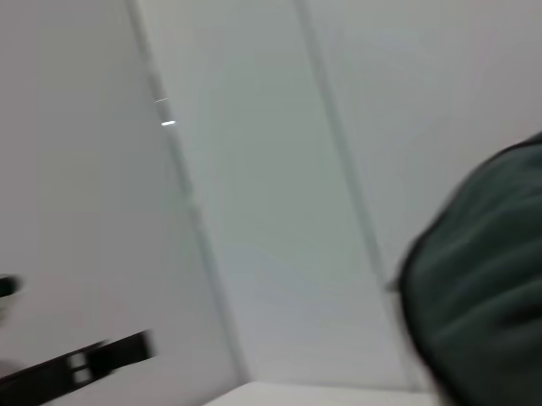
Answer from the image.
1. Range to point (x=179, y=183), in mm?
The depth is 1022 mm.
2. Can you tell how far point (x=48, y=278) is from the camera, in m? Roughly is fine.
Close to 0.88 m.
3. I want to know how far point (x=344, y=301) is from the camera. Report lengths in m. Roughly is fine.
The camera is 0.78 m from point (x=344, y=301).
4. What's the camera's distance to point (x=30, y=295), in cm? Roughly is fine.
The camera is 86 cm from point (x=30, y=295).
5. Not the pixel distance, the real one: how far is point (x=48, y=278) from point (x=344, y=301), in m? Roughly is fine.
Around 0.44 m, point to point.
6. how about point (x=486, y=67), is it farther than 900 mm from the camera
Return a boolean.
false
